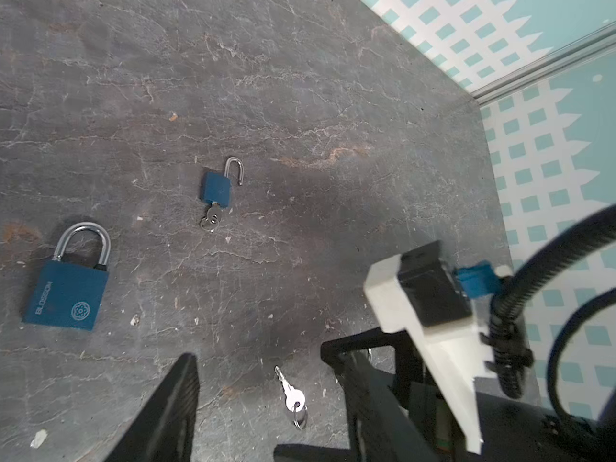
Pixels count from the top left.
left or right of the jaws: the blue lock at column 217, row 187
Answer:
left
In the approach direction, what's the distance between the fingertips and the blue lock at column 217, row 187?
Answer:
about 19.2 centimetres
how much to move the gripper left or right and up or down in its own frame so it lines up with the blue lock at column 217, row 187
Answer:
4.2 centimetres left, 3.7 centimetres down
